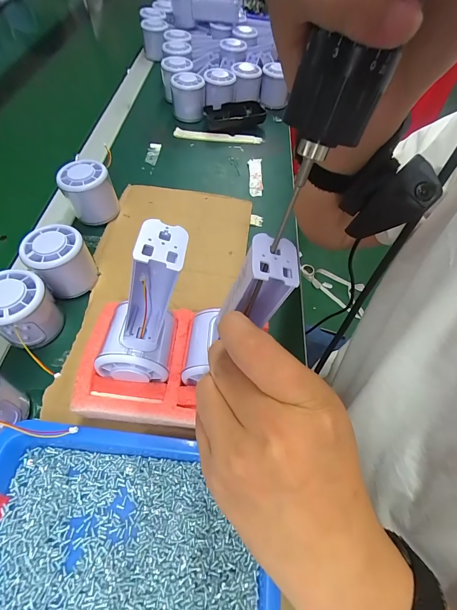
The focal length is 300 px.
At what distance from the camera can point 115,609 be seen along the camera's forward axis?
0.643 feet

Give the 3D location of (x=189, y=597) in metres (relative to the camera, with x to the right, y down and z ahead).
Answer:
(-0.026, 0.194, 0.200)

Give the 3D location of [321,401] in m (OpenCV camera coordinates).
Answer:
(0.040, 0.042, 0.130)

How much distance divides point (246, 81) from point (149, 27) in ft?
0.76

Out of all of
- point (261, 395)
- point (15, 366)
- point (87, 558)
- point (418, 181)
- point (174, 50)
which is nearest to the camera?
point (261, 395)

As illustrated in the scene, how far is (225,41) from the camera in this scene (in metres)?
0.59

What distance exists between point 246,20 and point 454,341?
73.9cm

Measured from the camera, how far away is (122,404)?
229 mm

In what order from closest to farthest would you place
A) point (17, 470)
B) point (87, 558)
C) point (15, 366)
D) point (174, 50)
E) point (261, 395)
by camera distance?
point (261, 395)
point (87, 558)
point (17, 470)
point (15, 366)
point (174, 50)

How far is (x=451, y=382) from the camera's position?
0.22 m

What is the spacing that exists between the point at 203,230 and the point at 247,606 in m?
0.35

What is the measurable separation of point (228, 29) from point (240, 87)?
19.6 centimetres

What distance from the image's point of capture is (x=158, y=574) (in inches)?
8.18

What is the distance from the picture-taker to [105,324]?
0.26 m

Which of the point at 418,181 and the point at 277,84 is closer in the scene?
the point at 418,181

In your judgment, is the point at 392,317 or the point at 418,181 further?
the point at 392,317

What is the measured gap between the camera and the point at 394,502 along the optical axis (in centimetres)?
26.8

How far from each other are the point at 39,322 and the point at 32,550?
17.8 cm

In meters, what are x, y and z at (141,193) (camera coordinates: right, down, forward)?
(-0.117, -0.151, 0.406)

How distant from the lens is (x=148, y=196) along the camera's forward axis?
0.40m

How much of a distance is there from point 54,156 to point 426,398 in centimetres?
83.2

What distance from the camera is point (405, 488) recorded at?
0.846ft

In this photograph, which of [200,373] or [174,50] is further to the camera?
[174,50]
